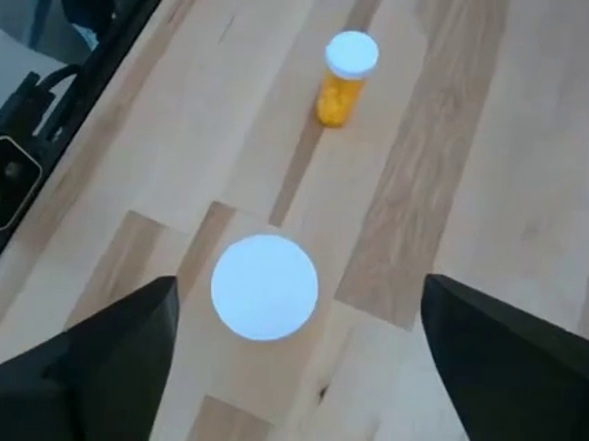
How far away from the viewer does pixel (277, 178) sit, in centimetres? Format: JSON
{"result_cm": 28}

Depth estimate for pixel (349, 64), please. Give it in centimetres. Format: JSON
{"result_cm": 23}

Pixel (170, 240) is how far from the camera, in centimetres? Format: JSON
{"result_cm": 26}

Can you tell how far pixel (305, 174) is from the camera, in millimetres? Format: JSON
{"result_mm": 278}

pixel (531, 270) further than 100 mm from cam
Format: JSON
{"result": true}

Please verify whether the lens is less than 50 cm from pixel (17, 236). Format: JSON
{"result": true}

